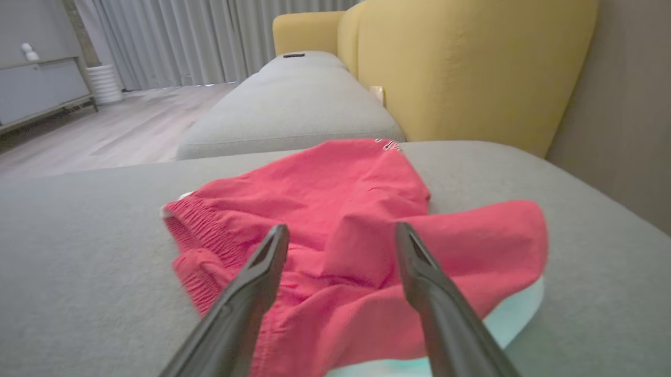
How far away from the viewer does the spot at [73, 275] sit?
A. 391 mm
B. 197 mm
B
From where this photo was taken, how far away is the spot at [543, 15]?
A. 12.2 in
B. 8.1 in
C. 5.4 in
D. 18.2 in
D
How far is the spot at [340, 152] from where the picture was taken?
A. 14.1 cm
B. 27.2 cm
B
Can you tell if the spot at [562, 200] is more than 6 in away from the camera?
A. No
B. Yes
B
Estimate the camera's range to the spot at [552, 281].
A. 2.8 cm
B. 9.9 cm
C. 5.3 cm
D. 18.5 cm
D
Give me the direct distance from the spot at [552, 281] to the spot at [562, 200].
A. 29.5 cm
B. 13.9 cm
B
